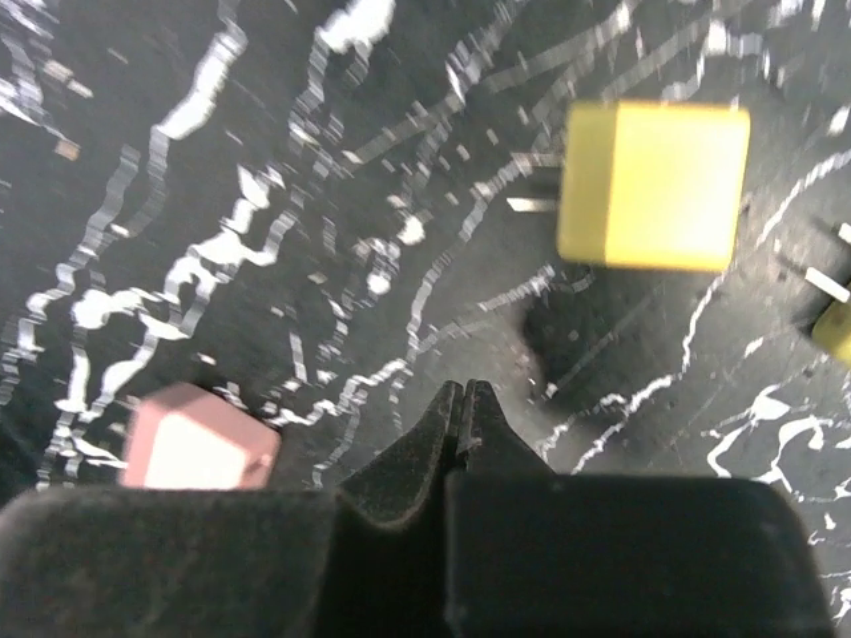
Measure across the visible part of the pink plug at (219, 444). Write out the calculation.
Physical span ≈ 5.1 cm
Opposite edges: (129, 430), (275, 454)
Span in pixels = √((275 - 129)² + (454 - 430)²) = 148 px
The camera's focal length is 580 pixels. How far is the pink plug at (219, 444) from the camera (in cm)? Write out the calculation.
Depth = focal length × physical span / span in pixels = 580 × 5.1 / 148 = 20.0 cm
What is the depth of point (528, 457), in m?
0.092
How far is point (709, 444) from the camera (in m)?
0.180
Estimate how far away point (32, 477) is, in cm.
26.6
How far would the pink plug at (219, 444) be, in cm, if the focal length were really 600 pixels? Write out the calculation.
Depth = focal length × physical span / span in pixels = 600 × 5.1 / 148 = 20.7 cm
